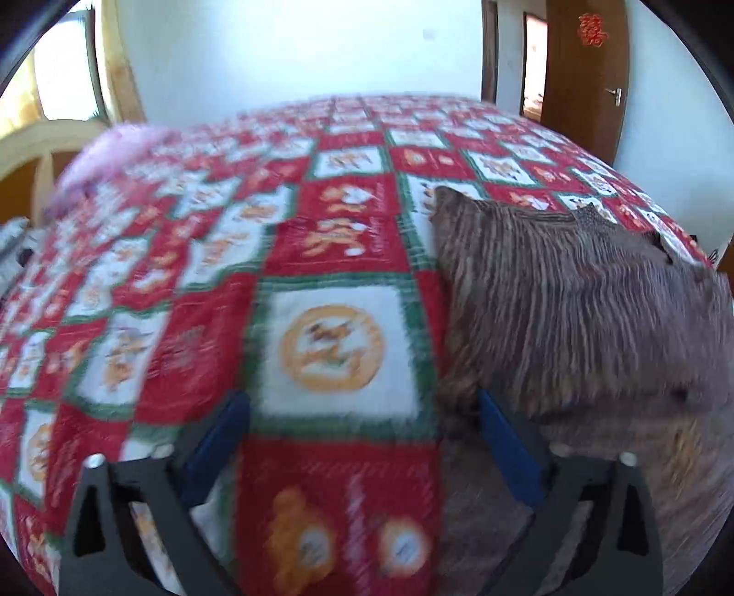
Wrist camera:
[request] How far from the camera would you say the surface at (220, 105) is (inches)?
[reply] 55.8
[request] What is the depth value of the surface at (392, 454) (inches)?
[reply] 3.8
[request] Is the separation between the surface at (290, 389) and the camera under 10 inches? True or false?
[reply] True.
